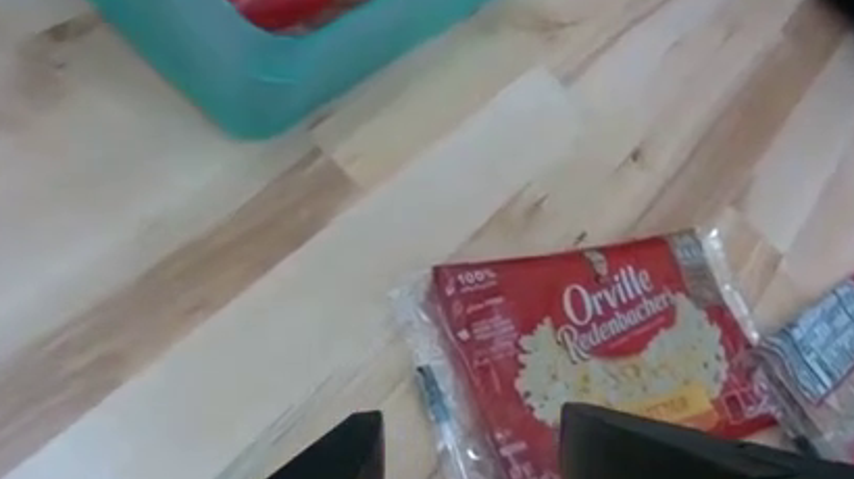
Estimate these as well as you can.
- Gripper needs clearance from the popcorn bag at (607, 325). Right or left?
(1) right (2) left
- (2) left
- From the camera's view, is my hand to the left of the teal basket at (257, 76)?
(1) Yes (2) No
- (2) No
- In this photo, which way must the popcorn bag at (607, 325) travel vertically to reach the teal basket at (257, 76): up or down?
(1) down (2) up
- (2) up
